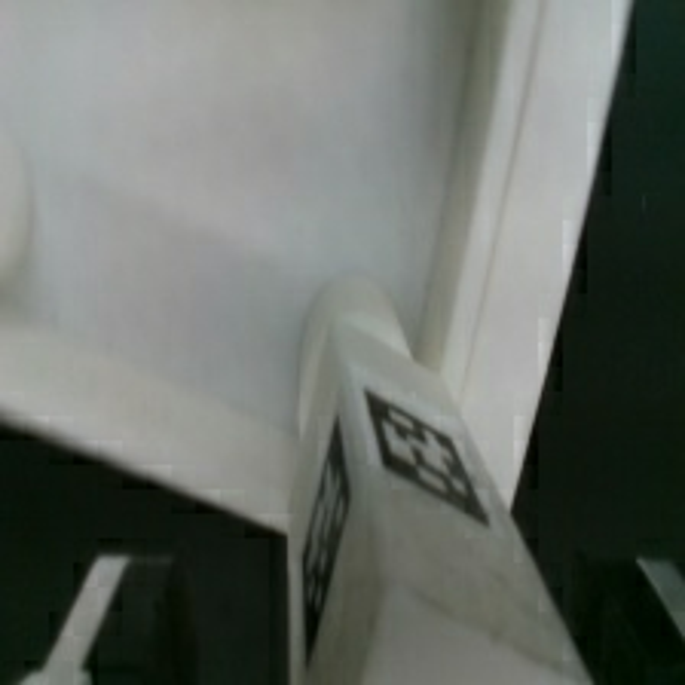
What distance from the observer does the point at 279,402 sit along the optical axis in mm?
160

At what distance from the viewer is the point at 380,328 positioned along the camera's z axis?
0.438ft

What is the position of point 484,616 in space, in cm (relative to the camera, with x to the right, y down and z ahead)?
(1.8, 2.0, 6.3)

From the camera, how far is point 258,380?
0.517 ft

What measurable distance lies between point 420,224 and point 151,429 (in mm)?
87

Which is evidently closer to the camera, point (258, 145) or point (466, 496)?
point (466, 496)

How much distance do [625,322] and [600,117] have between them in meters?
0.059

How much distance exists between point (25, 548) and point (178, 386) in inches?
2.46

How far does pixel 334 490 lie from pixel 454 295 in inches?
2.33

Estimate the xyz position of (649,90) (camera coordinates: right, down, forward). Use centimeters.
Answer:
(9.4, -4.3, 15.0)

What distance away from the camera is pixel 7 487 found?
0.159 metres

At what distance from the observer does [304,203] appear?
14.8 cm

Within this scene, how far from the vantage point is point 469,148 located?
13.6 cm

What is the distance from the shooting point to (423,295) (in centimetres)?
15.6

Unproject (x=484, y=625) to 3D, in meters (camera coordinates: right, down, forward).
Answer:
(0.017, 0.021, 0.062)

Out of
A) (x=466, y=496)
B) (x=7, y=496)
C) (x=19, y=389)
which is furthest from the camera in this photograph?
(x=7, y=496)

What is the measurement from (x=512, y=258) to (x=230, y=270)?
0.083 meters

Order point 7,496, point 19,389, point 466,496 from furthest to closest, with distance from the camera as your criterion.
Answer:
point 7,496 > point 19,389 > point 466,496

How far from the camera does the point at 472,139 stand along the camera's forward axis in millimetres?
134

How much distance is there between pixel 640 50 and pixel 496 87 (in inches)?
2.33

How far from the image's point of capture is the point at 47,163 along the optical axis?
0.466ft
